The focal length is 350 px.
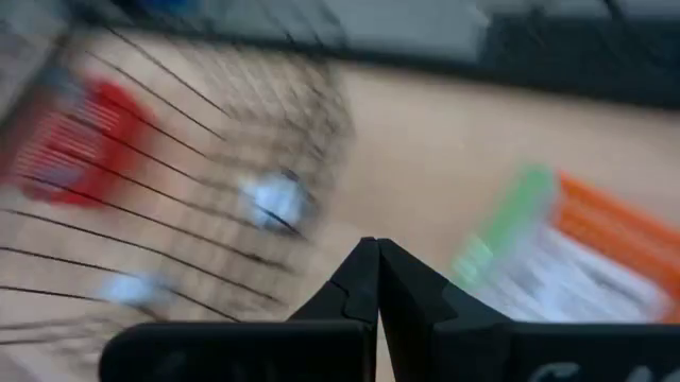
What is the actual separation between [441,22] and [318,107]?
154 millimetres

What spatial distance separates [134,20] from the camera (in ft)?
1.705

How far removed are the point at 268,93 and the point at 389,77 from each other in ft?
0.456

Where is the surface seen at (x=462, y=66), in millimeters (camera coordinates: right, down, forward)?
(108, -114, 307)

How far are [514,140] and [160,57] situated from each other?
46.9 cm

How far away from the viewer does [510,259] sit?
24.8 centimetres

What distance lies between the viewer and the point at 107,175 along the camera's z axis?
390 millimetres

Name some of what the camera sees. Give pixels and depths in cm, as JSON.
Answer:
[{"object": "orange basket", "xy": [104, 138], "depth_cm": 37.5}]

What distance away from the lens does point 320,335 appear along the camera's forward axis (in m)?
0.035

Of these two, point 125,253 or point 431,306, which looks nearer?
point 431,306

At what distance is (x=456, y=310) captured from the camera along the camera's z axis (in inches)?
2.44

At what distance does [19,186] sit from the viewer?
394 mm

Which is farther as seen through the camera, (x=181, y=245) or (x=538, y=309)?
(x=181, y=245)

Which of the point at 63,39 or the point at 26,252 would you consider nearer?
the point at 26,252

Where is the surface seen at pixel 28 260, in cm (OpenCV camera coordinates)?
(-37.9, 8.1, 41.4)

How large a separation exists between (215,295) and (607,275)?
30.2 cm

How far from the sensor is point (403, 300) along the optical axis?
0.074m

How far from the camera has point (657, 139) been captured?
25.1 centimetres
